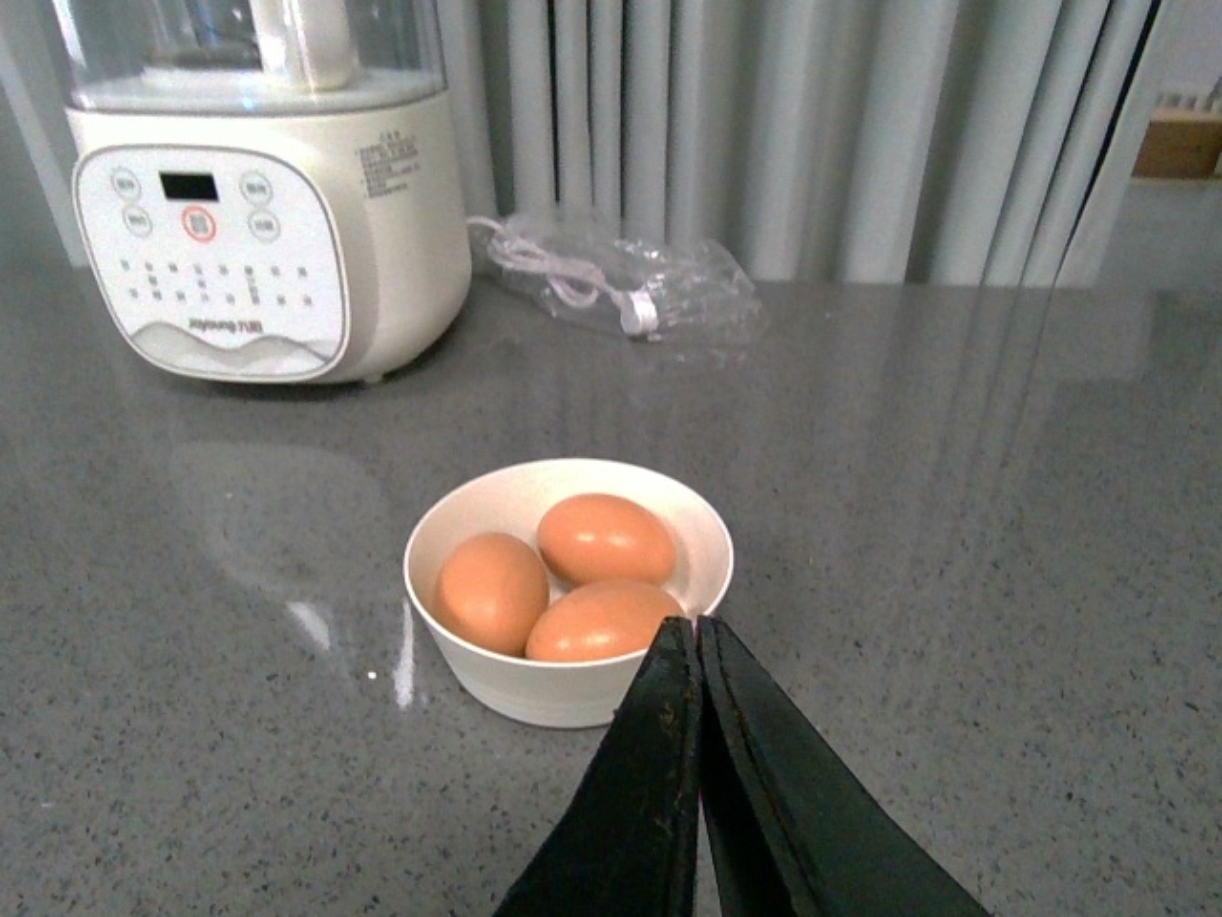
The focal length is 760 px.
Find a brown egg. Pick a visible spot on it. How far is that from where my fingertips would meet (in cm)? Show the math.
Where the fingertips would meet: at (672, 638), depth ≈ 10.0 cm
Brown egg: at (604, 619), depth ≈ 24.8 cm
Forward = object depth - fingertip depth = 24.8 - 10.0 = 14.8 cm
Right of the fingertips ≈ -1.1 cm
Down from the fingertips ≈ 2.7 cm
Straight-line distance = √(forward² + right² + down²) = √(14.8² + (-1.1)² + 2.7²) = 15.1 cm
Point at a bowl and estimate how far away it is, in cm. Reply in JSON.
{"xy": [566, 696], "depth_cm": 23.9}
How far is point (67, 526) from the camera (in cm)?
36.4
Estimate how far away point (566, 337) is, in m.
0.57
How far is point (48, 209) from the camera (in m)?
0.70
